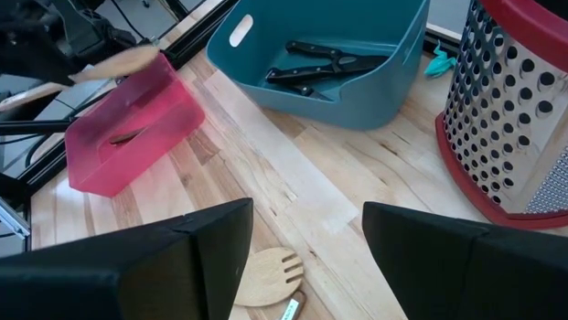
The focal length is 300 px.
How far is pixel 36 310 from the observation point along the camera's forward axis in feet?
0.122

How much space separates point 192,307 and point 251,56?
18.83 inches

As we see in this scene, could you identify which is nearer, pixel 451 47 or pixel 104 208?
pixel 451 47

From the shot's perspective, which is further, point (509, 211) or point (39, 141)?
point (39, 141)

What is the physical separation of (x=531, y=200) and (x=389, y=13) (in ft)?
0.952

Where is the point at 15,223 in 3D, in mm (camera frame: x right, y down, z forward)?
(-534, 126, 585)

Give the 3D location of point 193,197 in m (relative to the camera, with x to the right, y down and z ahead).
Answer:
(-0.140, 0.057, 0.459)

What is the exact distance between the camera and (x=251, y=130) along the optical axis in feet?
1.570

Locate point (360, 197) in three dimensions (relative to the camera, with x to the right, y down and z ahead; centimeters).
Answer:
(9.1, 4.4, 35.2)

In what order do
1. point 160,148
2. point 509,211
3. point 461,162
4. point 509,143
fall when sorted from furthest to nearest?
1. point 160,148
2. point 461,162
3. point 509,211
4. point 509,143

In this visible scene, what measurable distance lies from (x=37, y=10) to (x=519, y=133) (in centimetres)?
57.1

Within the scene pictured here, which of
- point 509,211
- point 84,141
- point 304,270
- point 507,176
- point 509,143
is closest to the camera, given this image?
point 509,143

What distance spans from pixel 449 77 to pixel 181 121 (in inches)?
16.33

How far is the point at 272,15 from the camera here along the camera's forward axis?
1.602 feet

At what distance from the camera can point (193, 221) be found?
2.76 inches

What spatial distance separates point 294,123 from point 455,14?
0.278 metres

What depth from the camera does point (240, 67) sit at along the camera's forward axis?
47.5 centimetres

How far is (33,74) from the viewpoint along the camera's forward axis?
1.303ft

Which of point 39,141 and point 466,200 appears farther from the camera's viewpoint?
point 39,141

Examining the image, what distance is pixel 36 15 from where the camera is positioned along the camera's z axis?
1.330ft

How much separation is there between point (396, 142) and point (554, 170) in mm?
180

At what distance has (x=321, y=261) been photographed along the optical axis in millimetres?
334

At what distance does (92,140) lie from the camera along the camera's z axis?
63.0cm
